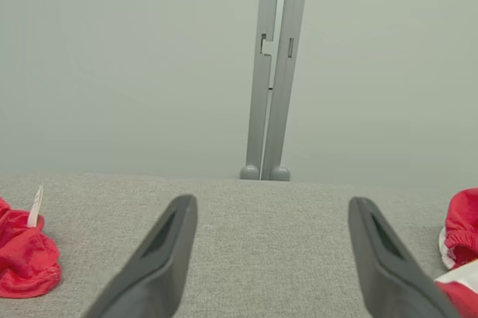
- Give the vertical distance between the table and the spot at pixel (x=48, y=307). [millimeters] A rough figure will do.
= 0
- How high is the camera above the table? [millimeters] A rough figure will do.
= 217
